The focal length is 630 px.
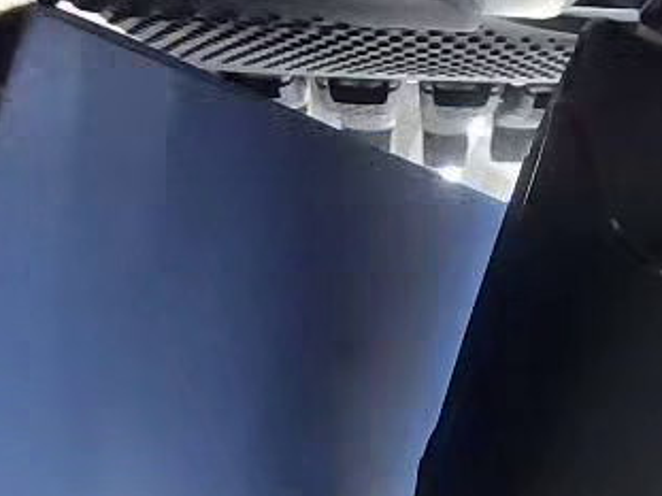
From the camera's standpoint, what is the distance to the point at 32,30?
6.8 cm

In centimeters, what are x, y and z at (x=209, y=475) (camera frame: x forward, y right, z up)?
(8.6, -1.5, -2.9)

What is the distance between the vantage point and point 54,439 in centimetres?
7.7

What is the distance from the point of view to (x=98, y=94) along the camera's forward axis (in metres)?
0.073

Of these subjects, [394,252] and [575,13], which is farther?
[394,252]

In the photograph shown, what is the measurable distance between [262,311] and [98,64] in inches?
1.33

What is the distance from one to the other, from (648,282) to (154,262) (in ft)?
0.183

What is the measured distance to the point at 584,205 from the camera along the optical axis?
48 mm

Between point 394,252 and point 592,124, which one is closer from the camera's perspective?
point 592,124

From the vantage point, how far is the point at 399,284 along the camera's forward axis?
0.091m

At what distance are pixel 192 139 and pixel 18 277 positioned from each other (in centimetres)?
2.3

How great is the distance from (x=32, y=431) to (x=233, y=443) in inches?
0.89

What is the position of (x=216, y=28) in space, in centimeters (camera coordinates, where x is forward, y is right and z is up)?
(8.7, -1.4, 2.8)

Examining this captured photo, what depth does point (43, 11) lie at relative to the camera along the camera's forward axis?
0.069 m

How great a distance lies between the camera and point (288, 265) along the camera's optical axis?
87 millimetres

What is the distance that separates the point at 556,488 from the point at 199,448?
0.050 metres

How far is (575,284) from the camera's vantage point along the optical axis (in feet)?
0.156

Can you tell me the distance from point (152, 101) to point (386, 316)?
0.131 feet

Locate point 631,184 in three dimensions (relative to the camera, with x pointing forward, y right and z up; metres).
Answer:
(0.046, 0.023, 0.005)

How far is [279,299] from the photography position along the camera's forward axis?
87 millimetres
